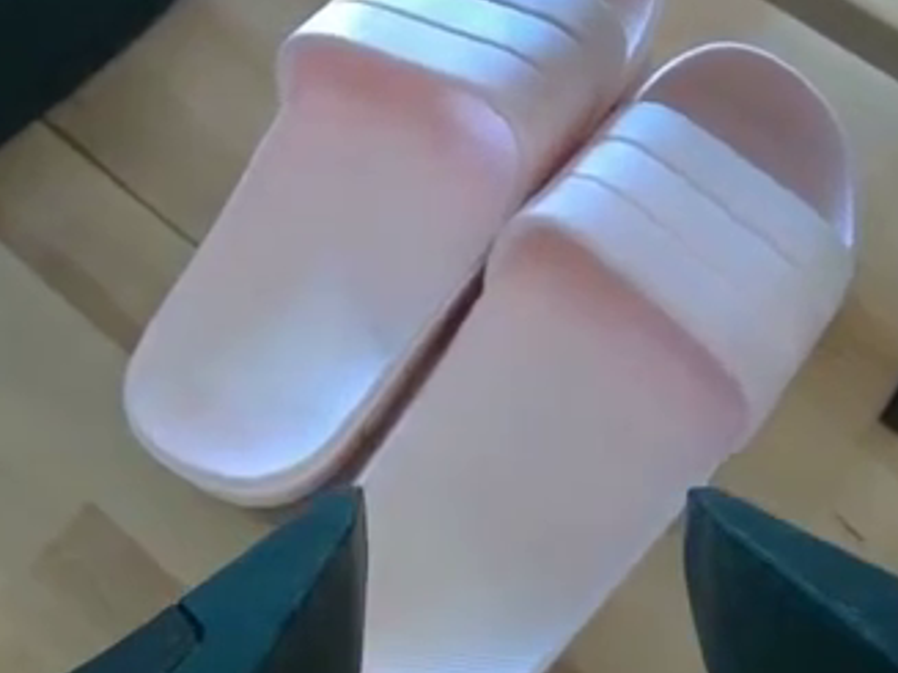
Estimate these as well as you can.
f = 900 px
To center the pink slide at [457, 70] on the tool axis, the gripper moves 0.5 inches to the left and 1.9 inches up.
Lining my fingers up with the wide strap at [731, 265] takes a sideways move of 2.6 inches to the right.
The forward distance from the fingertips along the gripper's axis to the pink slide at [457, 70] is 7.8 inches.
